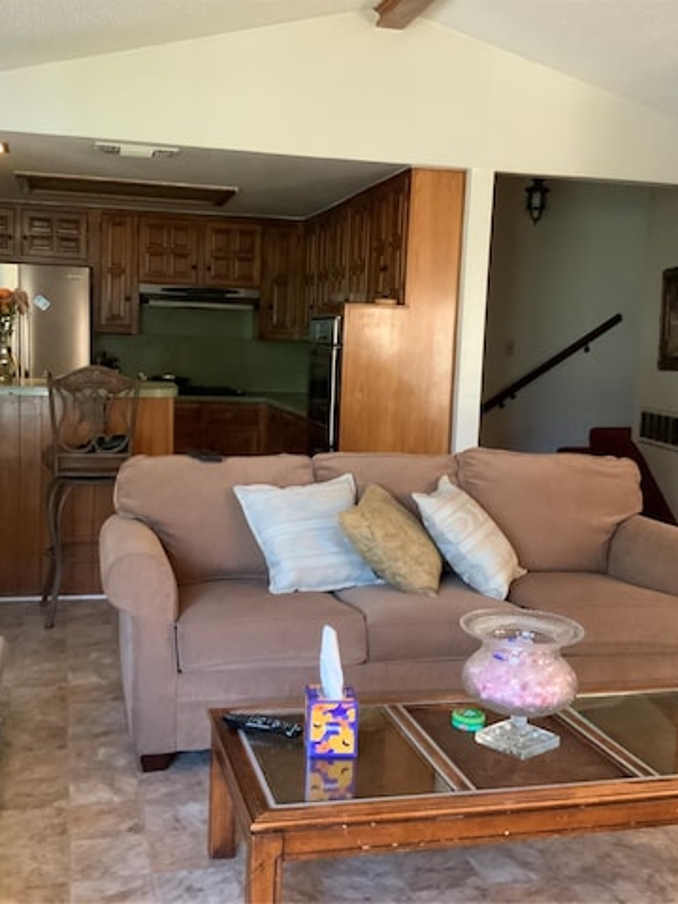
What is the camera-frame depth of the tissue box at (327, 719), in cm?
207.2
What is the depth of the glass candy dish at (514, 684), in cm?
219.3
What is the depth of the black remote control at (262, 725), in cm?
222.3
